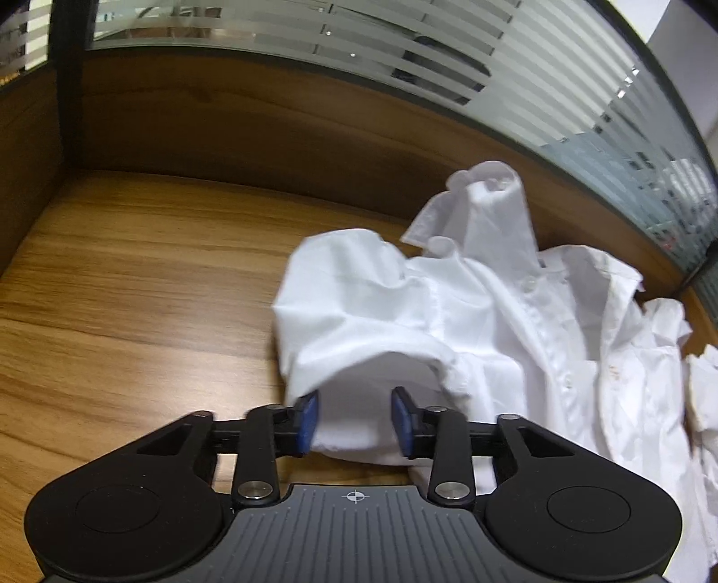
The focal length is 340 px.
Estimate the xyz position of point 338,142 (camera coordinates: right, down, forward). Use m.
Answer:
(-0.022, -0.153, 0.288)

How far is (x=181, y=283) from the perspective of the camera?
22.1 centimetres

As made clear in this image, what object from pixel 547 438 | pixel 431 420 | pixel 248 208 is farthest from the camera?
pixel 248 208

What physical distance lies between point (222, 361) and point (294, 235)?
0.138 meters

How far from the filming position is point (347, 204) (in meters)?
0.346

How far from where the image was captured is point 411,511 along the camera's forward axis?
0.188 feet

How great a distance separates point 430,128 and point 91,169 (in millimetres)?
357

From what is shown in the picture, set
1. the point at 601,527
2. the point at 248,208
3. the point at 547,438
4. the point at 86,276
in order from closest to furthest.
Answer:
the point at 601,527, the point at 547,438, the point at 86,276, the point at 248,208

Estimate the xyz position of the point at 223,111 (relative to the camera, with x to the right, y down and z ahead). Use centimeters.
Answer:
(-12.2, -17.1, 24.1)

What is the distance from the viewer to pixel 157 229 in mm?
239

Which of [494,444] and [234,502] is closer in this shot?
[234,502]

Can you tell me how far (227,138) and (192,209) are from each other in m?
0.073

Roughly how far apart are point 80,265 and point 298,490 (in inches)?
9.93

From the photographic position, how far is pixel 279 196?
0.314 m

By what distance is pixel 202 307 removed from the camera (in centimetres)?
21.8

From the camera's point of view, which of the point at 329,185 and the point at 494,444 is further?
the point at 329,185

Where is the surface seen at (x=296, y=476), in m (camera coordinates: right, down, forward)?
(-0.039, 0.102, 0.176)

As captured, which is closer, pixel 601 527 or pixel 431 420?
pixel 601 527

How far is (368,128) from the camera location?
0.916 ft

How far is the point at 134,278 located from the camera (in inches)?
8.12

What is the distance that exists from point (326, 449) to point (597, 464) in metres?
0.133

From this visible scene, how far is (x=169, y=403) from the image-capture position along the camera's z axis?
17.3 cm

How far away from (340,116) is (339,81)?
0.112ft
